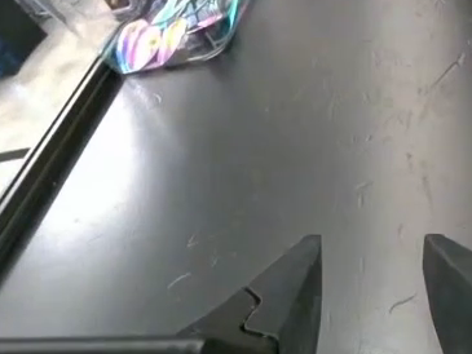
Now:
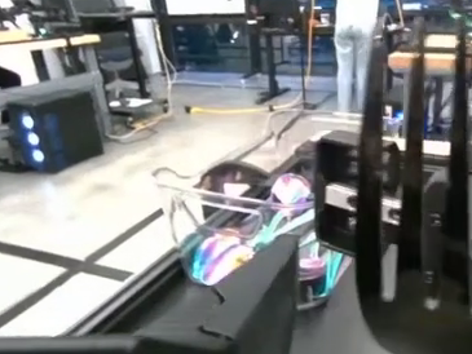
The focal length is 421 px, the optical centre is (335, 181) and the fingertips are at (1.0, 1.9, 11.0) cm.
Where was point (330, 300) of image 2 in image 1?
[237, 36]
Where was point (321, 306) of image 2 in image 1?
[228, 48]
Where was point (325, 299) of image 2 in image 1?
[230, 37]
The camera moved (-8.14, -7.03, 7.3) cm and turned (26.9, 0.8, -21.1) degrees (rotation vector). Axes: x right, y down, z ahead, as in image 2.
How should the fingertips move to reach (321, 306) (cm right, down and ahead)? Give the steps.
In image 1: (228, 48)
Lens distortion: small
Without the rotation = (228, 48) rotated by (-26.9, -0.8, 21.1) degrees = (245, 217)
Parallax in y = 217 − 306 = -89 px
Pixels from centre = 217 − 181 = 36 px
Depth = (focal length × move down − pixels from centre × move ahead) / parallax = (421 × (-7.03) − 36 × 7.3) / (-89) = (-2959.63 − 262.8) / (-89) = -3222.43 / (-89) = 36.2 cm
Right of the camera ≈ -1.2 cm
Down from the camera ≈ 10.9 cm
Offset = (right, down, depth) − fingertips = (-1.2, 10.9, 36.2) − (1.0, 1.9, 11.0) = (-2.2, 9.0, 25.2) cm
Between the fingers? no
